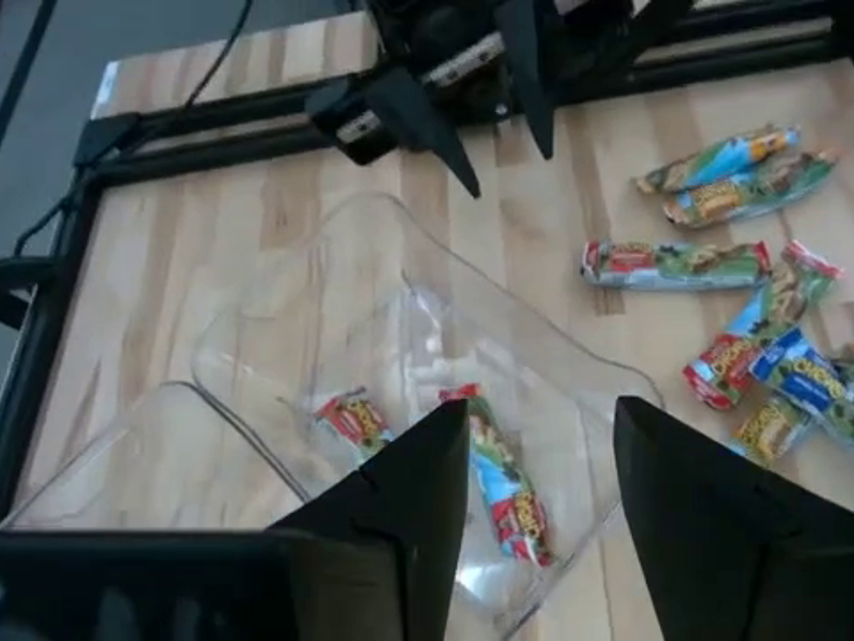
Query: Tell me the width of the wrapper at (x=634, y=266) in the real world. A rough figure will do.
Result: 4 cm
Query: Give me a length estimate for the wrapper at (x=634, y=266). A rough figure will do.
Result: 13 cm
